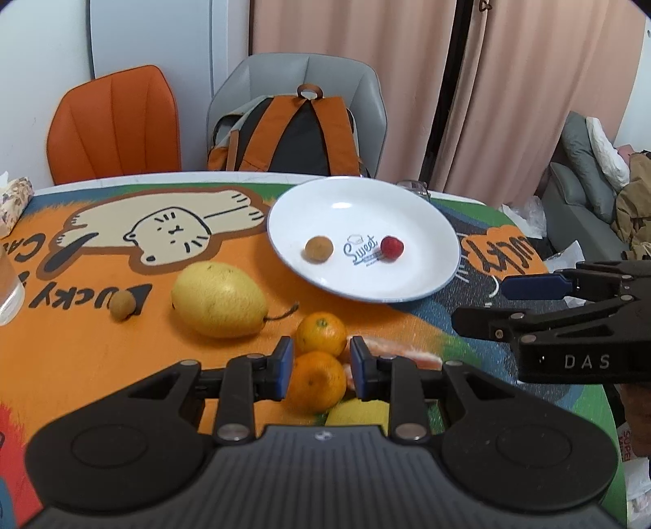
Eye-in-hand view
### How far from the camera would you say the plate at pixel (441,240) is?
~0.327 metres.

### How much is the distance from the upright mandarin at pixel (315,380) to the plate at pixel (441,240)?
~0.221 metres.

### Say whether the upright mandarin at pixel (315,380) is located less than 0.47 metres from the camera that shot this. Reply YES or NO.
YES.

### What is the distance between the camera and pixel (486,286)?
~0.324 metres.

